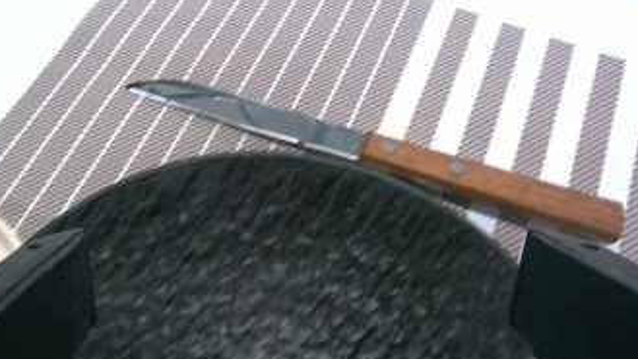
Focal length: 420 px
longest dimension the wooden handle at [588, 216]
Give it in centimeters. 9.6 centimeters
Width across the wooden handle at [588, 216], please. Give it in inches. 0.5 inches
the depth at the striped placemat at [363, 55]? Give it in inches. 7.7 inches
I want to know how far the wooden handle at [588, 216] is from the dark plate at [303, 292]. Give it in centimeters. 10.8 centimeters
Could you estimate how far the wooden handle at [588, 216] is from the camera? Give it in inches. 6.0 inches
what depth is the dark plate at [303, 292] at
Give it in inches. 5.7 inches
